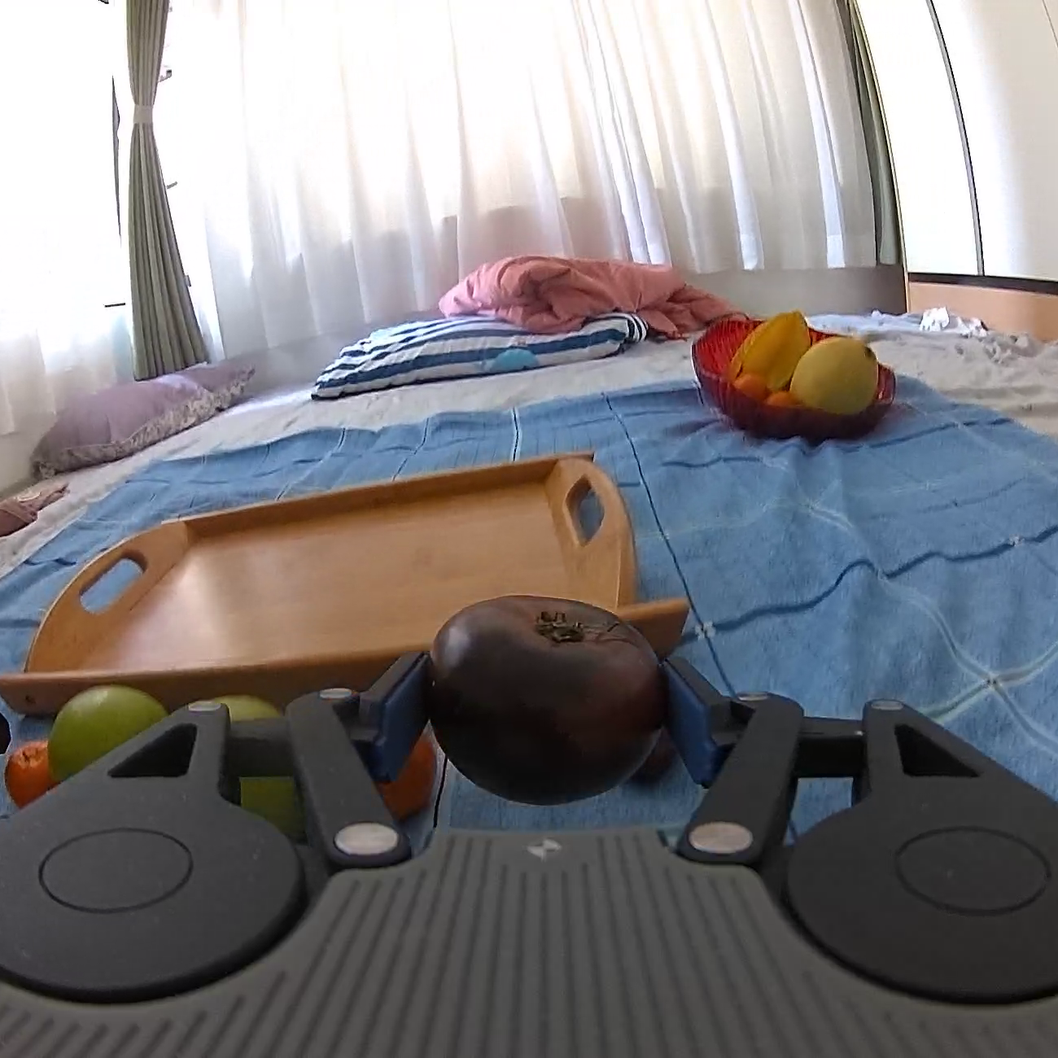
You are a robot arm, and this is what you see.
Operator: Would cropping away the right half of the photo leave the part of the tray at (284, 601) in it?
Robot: Yes
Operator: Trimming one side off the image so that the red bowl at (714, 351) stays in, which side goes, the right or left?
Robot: Left
